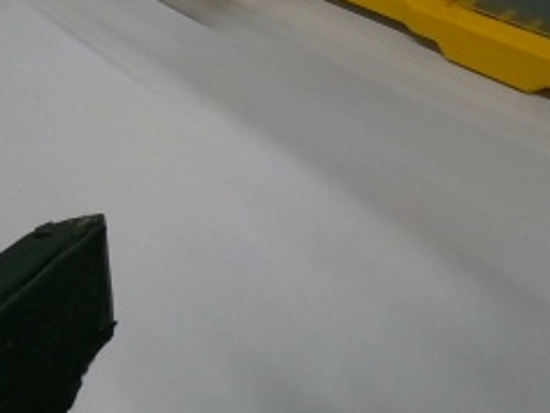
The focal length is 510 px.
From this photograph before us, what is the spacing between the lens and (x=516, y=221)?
0.199 m

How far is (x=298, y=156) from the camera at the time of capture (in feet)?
0.782

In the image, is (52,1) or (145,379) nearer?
(145,379)

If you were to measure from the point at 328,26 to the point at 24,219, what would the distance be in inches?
7.94

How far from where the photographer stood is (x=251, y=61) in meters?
0.294

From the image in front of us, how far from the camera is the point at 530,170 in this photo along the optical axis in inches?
8.46

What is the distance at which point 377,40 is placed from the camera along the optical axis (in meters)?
0.293

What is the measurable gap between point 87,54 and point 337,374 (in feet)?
0.834

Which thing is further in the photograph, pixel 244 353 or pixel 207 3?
pixel 207 3

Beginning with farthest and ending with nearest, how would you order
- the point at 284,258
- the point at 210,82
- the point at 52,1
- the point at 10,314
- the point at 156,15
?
the point at 52,1
the point at 156,15
the point at 210,82
the point at 284,258
the point at 10,314

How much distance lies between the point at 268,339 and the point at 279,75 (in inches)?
6.21

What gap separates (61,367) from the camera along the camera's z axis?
7.6 cm

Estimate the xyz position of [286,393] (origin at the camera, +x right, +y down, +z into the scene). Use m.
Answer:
(0.004, 0.061, 0.168)

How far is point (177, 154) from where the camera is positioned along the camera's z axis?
0.250 metres

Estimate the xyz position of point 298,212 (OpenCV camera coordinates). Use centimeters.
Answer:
(1.0, 0.2, 21.6)

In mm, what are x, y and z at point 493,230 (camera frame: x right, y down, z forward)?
(88, 10, 197)

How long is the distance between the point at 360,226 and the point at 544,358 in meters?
0.081

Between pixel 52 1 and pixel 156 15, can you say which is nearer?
pixel 156 15

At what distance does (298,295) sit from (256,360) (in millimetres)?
29

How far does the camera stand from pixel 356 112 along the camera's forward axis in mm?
254

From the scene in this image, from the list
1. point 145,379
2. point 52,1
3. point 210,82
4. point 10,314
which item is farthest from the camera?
point 52,1

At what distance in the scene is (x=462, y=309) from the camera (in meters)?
0.178

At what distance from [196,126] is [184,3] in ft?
0.440
